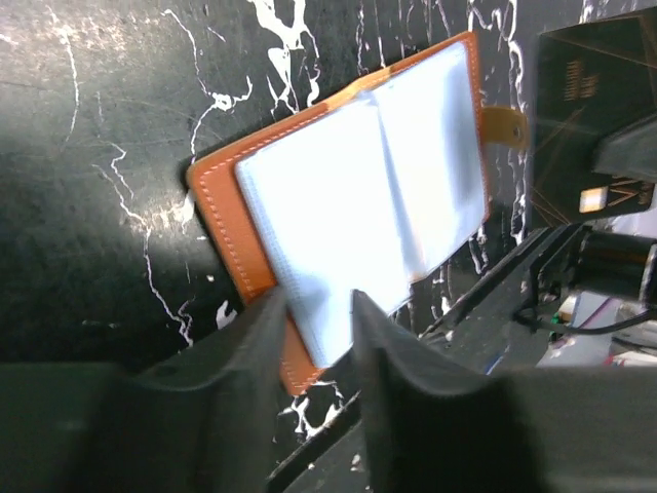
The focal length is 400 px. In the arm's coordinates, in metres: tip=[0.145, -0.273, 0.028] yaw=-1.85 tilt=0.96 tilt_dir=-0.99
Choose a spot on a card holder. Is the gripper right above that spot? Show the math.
Card holder: at (500, 125)
Spot straight below the gripper: (308, 296)
Offset right in the image ≈ 0.114 m
Offset up in the image ≈ 0.069 m
Image right, in the arm's axes = (cos(yaw), sin(yaw)) = (cos(-1.85), sin(-1.85)) = (-0.276, -0.961)
Image up, in the arm's axes = (-sin(yaw), cos(yaw)) = (0.961, -0.276)
Move = offset right · image right + offset up · image up = 0.114 · (-0.276, -0.961) + 0.069 · (0.961, -0.276) = (0.035, -0.129) m
Goal = tip + move = (0.145, -0.273) + (0.035, -0.129) = (0.180, -0.402) m
Distance to move = √(0.035² + (-0.129)²) = 0.134 m
Lined up (within 0.02 m)? 0.134 ≥ 0.02, so no
